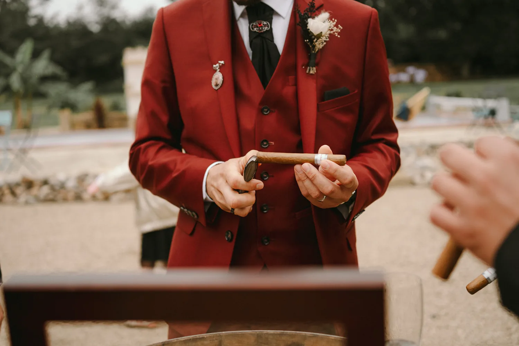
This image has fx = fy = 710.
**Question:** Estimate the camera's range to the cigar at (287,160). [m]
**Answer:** Approx. 1.235 metres.

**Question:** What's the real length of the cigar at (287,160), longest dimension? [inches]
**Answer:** Approx. 6.9 inches.

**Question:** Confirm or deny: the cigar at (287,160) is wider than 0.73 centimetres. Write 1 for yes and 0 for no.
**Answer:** 1

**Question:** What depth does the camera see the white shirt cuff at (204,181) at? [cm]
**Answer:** Approx. 139.0 centimetres.

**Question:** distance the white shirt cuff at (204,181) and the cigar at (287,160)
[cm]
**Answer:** Approx. 22.3 centimetres.

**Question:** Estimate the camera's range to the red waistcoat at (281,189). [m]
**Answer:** Approx. 1.428 metres.

